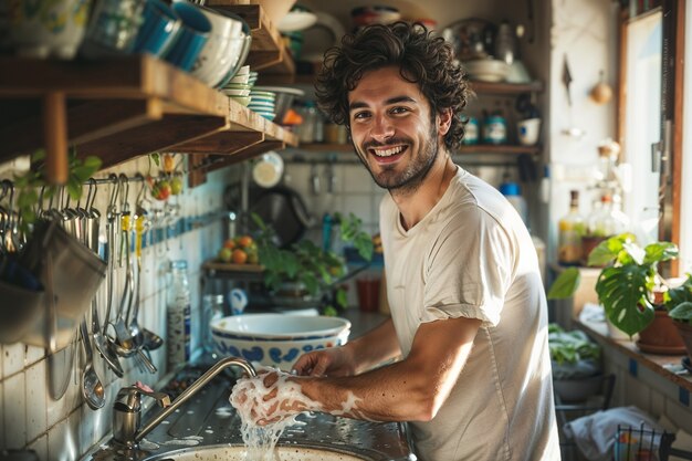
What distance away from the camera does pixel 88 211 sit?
64.7 inches

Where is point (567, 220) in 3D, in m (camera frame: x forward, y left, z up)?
(3.64, -1.00, 0.04)

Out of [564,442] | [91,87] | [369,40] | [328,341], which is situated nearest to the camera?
[91,87]

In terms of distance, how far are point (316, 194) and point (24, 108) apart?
313cm

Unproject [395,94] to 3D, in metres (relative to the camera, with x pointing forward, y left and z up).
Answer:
(1.86, -0.11, 0.31)

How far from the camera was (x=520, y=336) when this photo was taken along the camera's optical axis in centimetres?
174

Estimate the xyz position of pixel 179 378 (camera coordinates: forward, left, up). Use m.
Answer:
(2.35, 0.48, -0.43)

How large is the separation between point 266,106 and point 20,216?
1.05m

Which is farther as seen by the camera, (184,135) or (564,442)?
(564,442)

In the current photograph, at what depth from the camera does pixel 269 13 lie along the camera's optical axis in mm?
2322

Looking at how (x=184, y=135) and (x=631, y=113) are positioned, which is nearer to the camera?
(x=184, y=135)

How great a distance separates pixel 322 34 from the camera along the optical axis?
4078 mm

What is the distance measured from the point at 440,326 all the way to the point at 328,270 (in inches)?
76.3

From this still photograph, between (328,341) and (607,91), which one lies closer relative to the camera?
(328,341)

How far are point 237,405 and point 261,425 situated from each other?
0.23ft

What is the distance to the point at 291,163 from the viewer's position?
4145 mm

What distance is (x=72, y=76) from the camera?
90 cm

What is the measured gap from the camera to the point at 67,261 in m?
1.17

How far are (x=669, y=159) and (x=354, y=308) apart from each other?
1670 millimetres

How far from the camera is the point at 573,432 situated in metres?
2.78

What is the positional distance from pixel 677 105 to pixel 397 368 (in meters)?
1.80

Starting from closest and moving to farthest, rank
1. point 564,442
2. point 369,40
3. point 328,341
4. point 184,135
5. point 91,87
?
point 91,87 < point 184,135 < point 369,40 < point 328,341 < point 564,442

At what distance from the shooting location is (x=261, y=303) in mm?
3400
